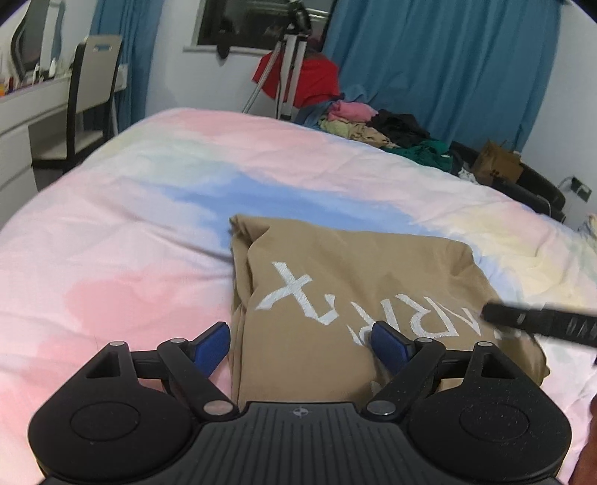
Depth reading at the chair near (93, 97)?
About 0.85 m from the camera.

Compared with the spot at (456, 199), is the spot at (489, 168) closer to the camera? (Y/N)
N

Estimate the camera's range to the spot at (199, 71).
1.36 m.

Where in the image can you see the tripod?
(287, 71)

